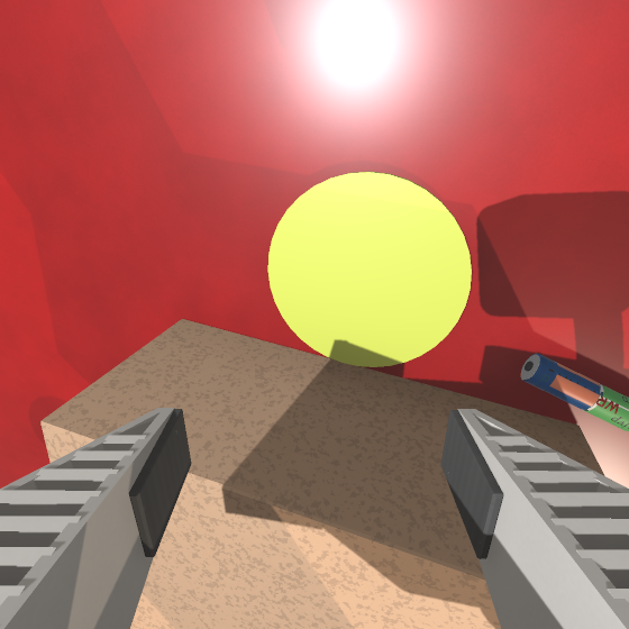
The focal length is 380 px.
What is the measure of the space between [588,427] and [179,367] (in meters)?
0.20

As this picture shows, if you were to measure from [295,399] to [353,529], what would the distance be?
65 millimetres

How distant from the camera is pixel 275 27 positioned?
157 millimetres

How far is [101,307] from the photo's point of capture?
0.24m

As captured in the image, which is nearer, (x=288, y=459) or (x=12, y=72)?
(x=288, y=459)

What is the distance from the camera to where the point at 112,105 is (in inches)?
7.42

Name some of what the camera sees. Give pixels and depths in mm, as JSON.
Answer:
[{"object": "coaster", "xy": [370, 269], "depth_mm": 183}, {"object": "battery", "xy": [577, 390], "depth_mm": 170}, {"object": "box", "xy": [300, 488], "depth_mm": 136}]

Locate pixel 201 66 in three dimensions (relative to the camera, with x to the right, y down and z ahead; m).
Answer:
(-0.050, -0.110, 0.170)

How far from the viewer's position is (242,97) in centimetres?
17.1

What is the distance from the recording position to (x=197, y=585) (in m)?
0.16

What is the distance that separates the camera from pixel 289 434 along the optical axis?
0.16 m

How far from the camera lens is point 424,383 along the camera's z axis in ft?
0.67

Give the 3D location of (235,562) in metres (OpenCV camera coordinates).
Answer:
(-0.031, 0.096, 0.149)

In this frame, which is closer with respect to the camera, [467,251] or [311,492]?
[311,492]

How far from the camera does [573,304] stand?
16.9 centimetres

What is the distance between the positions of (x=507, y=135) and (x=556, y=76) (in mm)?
23

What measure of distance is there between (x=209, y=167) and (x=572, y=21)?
15.4 centimetres

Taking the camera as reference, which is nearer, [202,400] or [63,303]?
[202,400]
